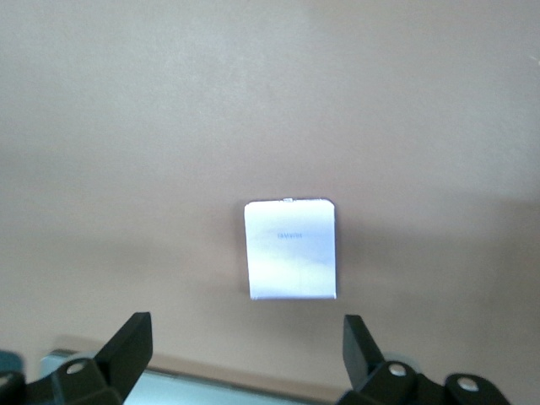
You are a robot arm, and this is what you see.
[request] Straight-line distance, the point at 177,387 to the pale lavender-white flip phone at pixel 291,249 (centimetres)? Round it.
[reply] I get 18 cm.
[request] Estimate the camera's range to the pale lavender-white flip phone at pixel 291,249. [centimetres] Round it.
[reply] 27 cm from the camera.
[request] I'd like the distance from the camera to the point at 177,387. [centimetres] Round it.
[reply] Roughly 31 cm from the viewpoint.
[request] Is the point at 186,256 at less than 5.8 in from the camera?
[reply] no
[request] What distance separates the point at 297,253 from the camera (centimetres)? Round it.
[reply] About 27 cm from the camera.
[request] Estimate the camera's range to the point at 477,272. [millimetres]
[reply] Its depth is about 284 mm.
